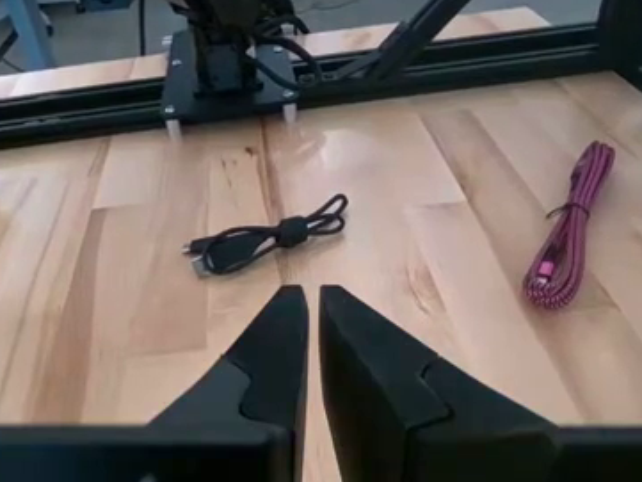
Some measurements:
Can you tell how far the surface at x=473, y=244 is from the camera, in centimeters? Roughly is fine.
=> 38cm from the camera.
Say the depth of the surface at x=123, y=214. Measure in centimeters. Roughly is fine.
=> It's about 42cm away.
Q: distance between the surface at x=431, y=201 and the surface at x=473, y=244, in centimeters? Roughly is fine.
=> About 5cm apart.
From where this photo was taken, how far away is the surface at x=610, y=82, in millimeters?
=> The depth is 539mm.
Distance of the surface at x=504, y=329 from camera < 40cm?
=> Yes.
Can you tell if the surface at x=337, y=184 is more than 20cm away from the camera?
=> Yes.
